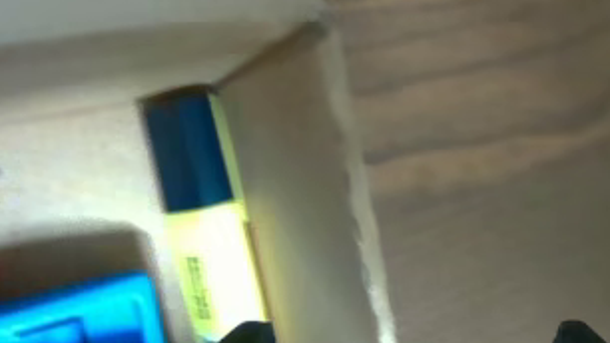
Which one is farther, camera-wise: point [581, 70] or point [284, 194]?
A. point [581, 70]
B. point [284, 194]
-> A
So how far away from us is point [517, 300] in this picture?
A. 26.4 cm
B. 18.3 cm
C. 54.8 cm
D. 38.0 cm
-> A
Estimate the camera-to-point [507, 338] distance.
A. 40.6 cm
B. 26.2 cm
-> B
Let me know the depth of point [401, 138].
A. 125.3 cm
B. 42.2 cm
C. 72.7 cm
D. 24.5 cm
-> D
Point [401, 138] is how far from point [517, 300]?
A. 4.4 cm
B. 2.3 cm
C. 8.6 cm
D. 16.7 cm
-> C
